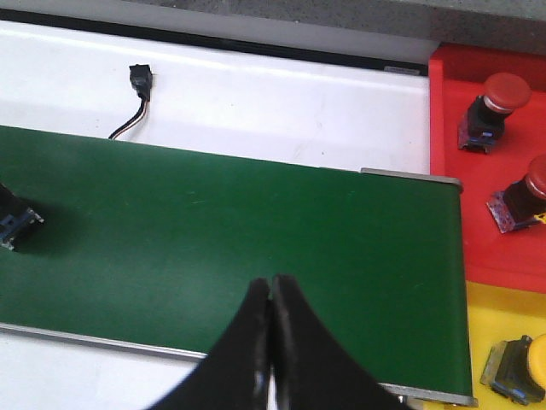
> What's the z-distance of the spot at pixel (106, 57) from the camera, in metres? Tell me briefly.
From the viewpoint of this photo, the spot at pixel (106, 57) is 0.471 meters away.
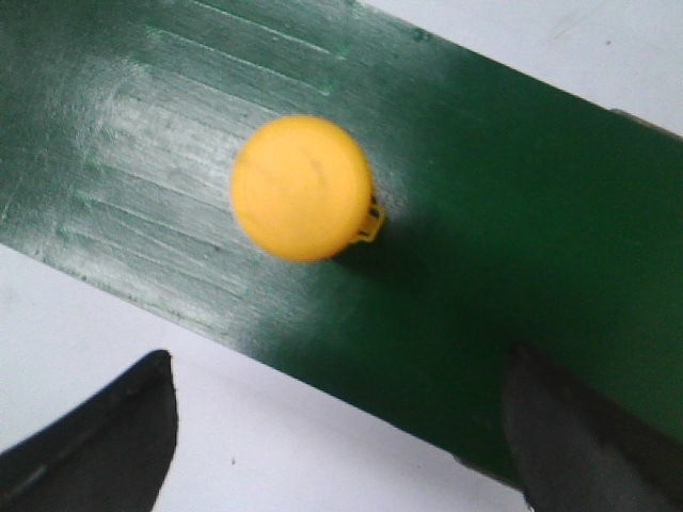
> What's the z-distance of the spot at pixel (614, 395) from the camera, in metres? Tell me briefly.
From the viewpoint of this photo, the spot at pixel (614, 395) is 0.210 meters away.
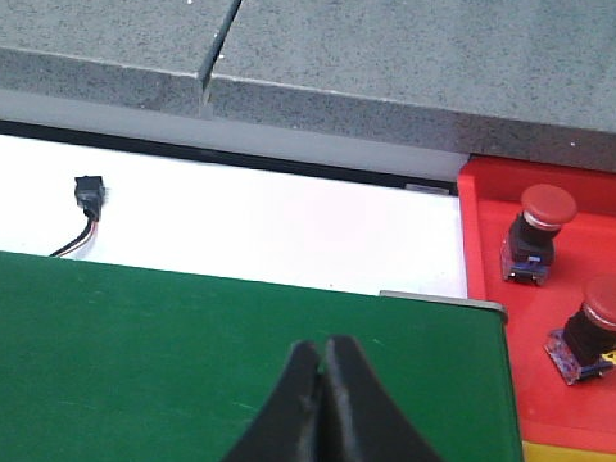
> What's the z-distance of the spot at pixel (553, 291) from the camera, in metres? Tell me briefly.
From the viewpoint of this photo, the spot at pixel (553, 291) is 0.480 meters away.
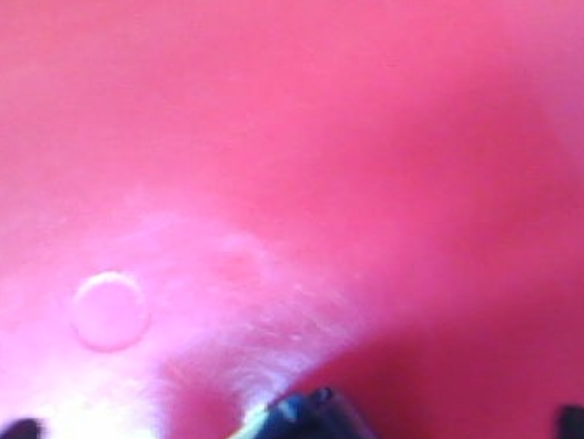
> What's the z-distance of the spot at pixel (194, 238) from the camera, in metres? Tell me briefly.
From the viewpoint of this photo, the spot at pixel (194, 238) is 0.168 meters away.
